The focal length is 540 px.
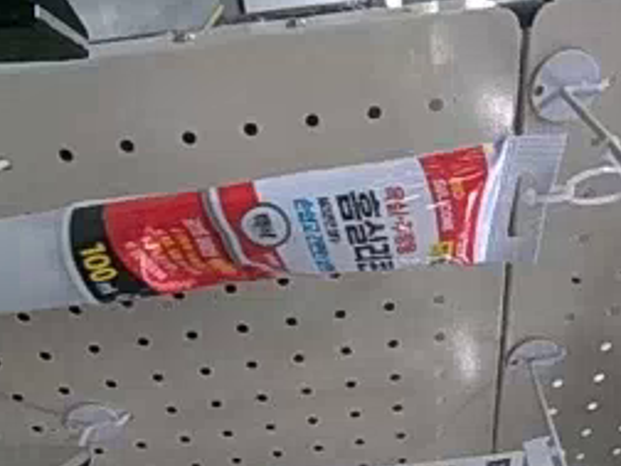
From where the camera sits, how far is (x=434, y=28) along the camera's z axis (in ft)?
0.77

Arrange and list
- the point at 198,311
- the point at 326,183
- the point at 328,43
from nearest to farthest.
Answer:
the point at 326,183 → the point at 328,43 → the point at 198,311

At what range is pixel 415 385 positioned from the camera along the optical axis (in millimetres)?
342

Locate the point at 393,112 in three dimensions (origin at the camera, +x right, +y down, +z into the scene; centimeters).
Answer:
(3.9, -5.6, 25.1)

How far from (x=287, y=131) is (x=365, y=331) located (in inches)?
5.16

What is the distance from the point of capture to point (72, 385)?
32.9 cm

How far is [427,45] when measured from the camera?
0.777 ft

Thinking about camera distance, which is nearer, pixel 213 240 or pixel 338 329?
pixel 213 240

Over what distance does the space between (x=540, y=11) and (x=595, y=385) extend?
25.3cm

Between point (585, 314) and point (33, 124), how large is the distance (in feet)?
1.04

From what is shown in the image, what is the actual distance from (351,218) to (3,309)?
4.56 inches

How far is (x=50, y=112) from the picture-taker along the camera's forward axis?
247 millimetres

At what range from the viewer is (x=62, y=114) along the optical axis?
24.8 centimetres

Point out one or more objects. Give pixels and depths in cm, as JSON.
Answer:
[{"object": "tube", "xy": [242, 235], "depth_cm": 16.7}]

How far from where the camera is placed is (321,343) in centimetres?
32.0

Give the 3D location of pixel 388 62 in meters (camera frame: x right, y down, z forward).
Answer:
(0.035, -0.076, 0.241)

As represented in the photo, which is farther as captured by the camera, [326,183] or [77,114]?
[77,114]

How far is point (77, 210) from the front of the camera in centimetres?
16.9
